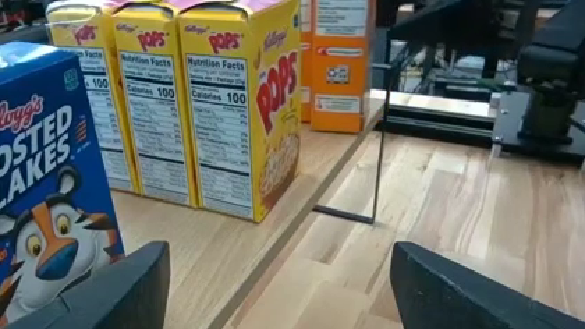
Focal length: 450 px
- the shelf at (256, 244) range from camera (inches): 10.1
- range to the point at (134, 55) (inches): 9.6
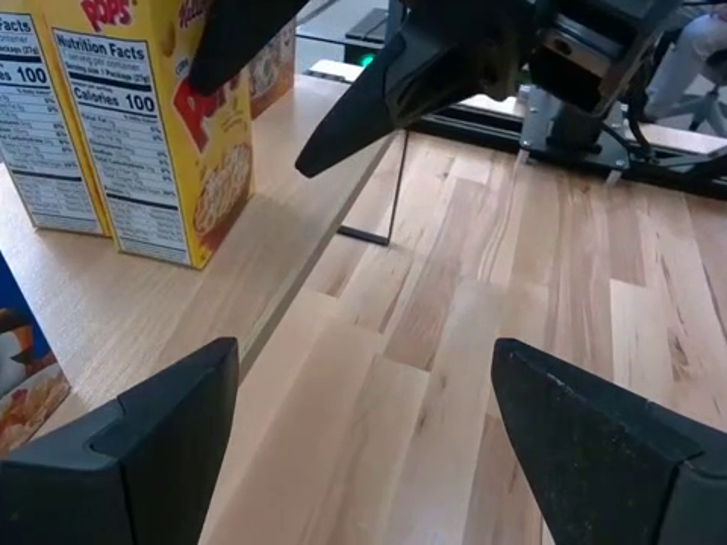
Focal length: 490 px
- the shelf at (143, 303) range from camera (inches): 7.9
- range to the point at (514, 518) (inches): 11.8
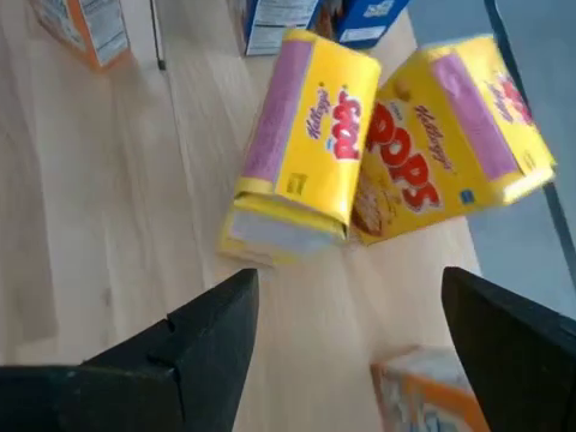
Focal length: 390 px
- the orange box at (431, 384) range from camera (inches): 7.0
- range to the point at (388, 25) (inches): 10.6
